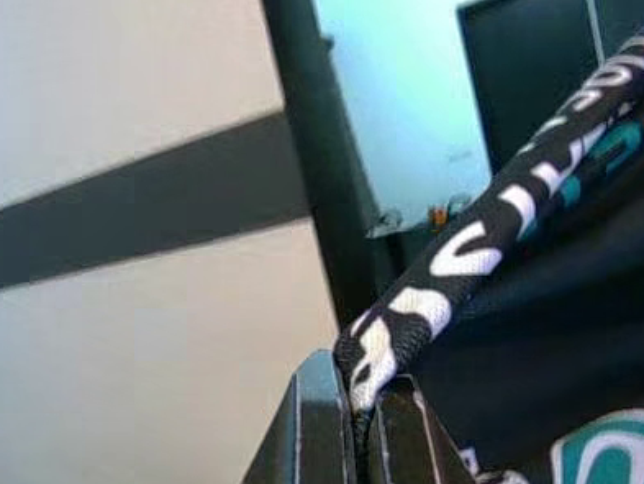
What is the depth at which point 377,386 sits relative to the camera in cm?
9.6

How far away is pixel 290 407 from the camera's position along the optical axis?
84 millimetres

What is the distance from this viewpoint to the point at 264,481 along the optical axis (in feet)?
0.244

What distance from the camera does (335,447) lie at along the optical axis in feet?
0.255

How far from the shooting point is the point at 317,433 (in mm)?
79

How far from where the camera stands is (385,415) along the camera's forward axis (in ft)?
0.278

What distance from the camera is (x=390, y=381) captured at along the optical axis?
3.66 inches

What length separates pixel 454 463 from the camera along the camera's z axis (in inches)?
3.14
